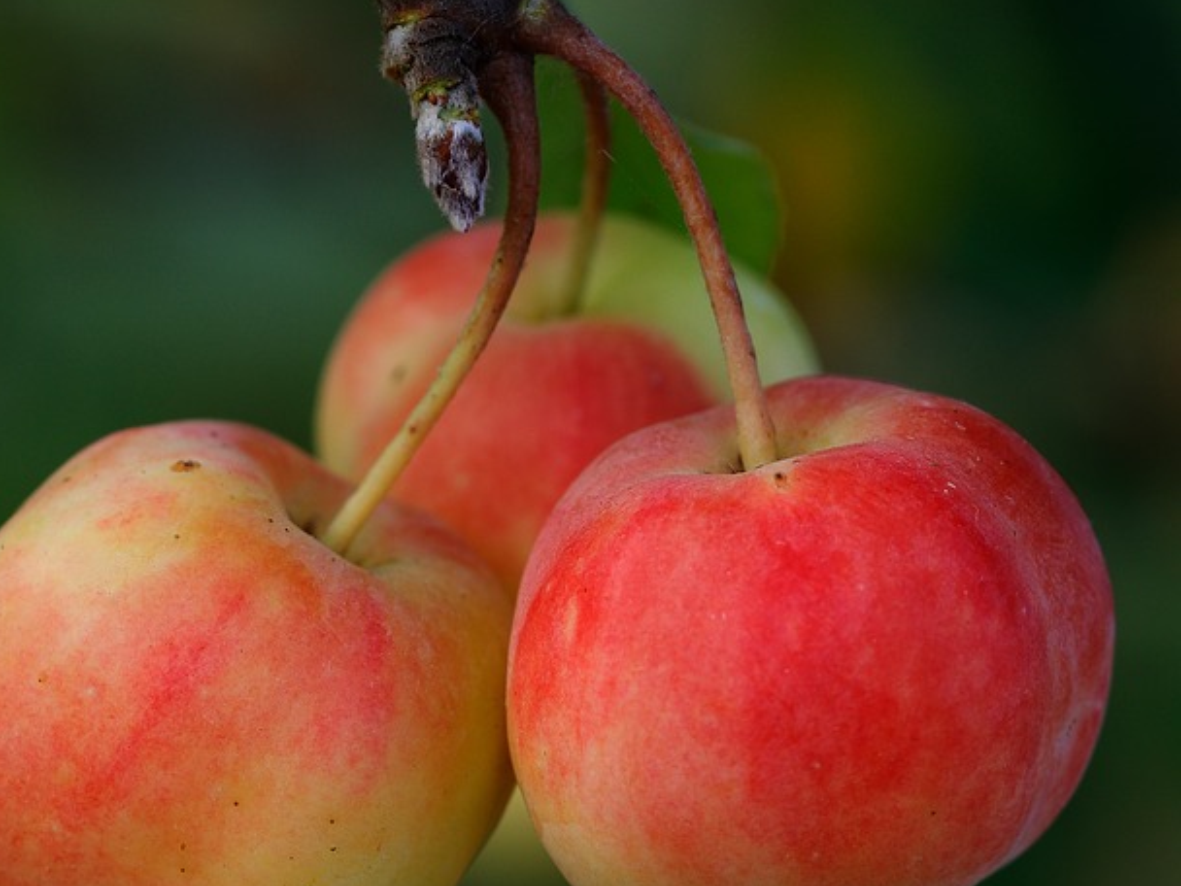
- est. length of the apple stem near (482, 313): 2.8 centimeters
